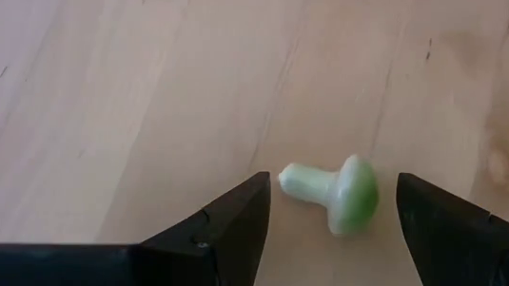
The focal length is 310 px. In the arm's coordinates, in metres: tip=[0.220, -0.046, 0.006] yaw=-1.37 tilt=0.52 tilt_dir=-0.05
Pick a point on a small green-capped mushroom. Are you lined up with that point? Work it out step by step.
Small green-capped mushroom: at (343, 189)
Where the gripper would land: (325, 188)
Offset right in the image ≈ 0.006 m
Offset up in the image ≈ 0.000 m
Image right, in the arm's axes = (cos(yaw), sin(yaw)) = (cos(-1.37), sin(-1.37)) = (0.199, -0.980)
Image up, in the arm's axes = (-sin(yaw), cos(yaw)) = (0.980, 0.199)
Move = offset right * image right + offset up * image up = 0.006 * (0.199, -0.980) + 0.000 * (0.980, 0.199) = (0.001, -0.006) m
Goal = tip + move = (0.220, -0.046) + (0.001, -0.006) = (0.221, -0.052) m
Distance to move = sqrt(0.001^2 + (-0.006)^2) = 0.006 m
Lined up (within 0.02 m)? 0.006 < 0.02, so yes
